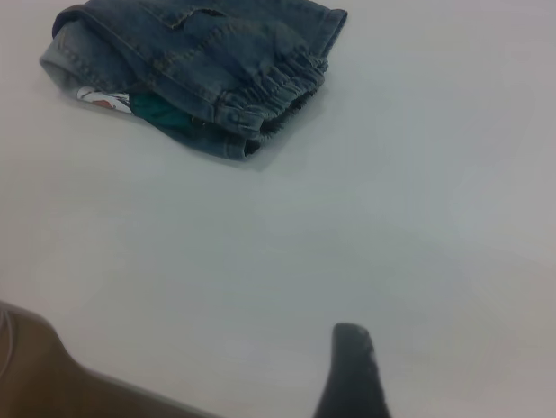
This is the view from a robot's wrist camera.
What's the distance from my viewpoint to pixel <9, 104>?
Relative to the camera, pixel <9, 104> sits at a depth of 54.8 cm.

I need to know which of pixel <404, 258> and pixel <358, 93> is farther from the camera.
Between pixel <404, 258> and pixel <358, 93>, the one lying at greater depth is pixel <358, 93>.

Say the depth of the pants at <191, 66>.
The range from the camera to the pants at <191, 66> is 50.4 cm.

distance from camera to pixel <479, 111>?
From the viewpoint of this photo, pixel <479, 111> is 55.9 cm away.

